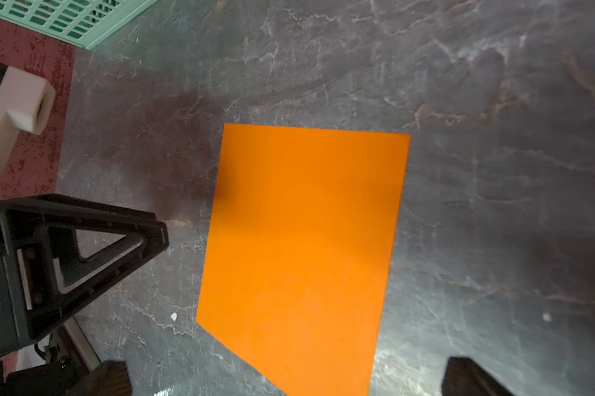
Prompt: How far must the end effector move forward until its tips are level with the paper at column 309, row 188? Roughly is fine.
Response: 11 cm.

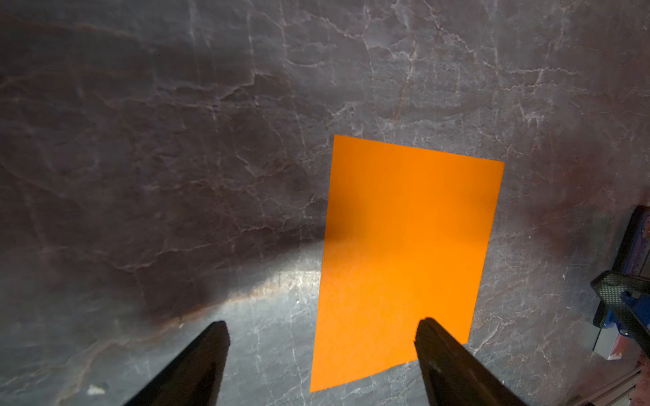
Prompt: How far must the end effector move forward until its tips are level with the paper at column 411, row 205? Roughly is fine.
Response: 7 cm.

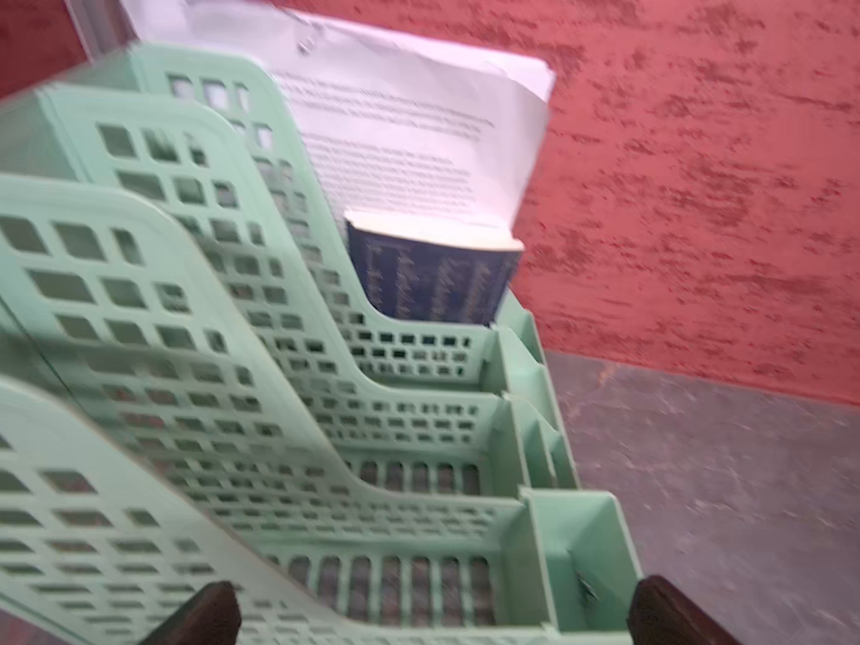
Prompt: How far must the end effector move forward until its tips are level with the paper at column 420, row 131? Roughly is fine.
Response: 23 cm.

